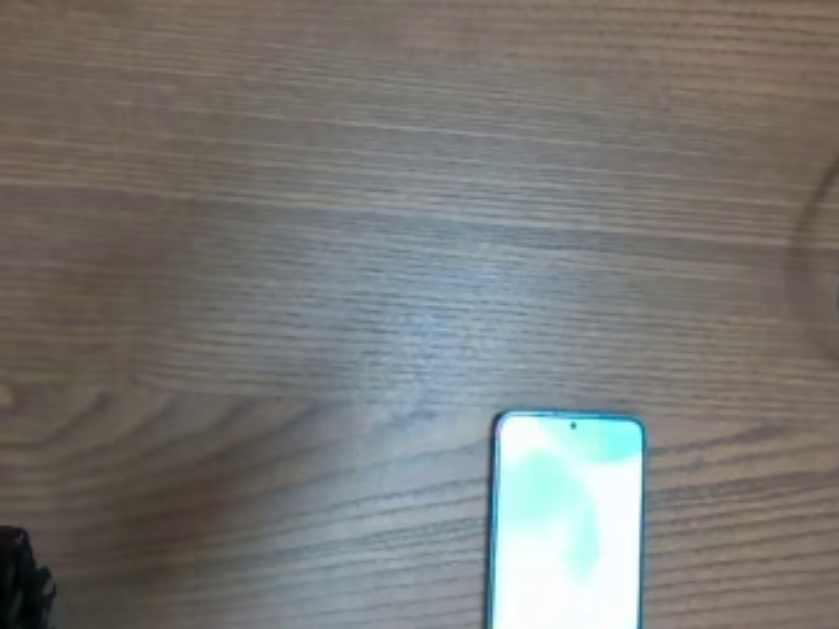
forward fingertip travel left to the phone at 569,458: 25 centimetres
the phone at 569,458 lateral displacement from the gripper axis: right 6 centimetres
